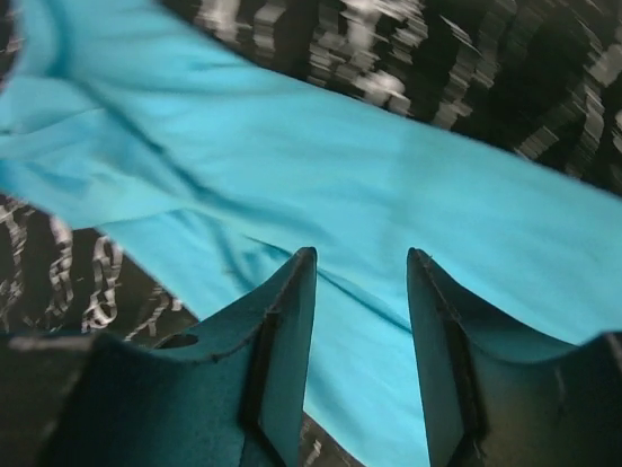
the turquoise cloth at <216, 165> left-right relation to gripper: left
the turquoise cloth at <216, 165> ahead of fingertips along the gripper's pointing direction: 12.4 cm
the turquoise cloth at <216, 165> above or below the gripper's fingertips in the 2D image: above
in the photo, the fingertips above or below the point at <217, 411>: above
